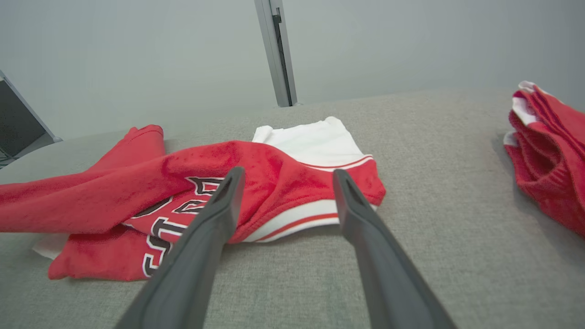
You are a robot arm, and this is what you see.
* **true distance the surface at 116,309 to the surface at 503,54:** 0.875 m
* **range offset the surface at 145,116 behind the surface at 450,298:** 0.646 m
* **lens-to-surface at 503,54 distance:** 0.554 m
